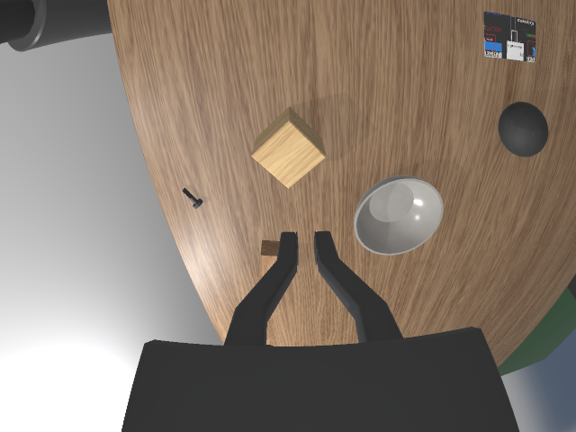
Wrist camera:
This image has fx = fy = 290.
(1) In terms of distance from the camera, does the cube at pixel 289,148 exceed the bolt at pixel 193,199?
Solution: No
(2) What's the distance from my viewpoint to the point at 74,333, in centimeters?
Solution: 48.9 cm
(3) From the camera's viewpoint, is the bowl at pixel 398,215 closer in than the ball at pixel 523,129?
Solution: No
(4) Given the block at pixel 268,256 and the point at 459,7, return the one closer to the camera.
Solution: The point at 459,7
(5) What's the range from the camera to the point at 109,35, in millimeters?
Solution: 617 mm
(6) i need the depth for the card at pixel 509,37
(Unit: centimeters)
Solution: 21.9 cm
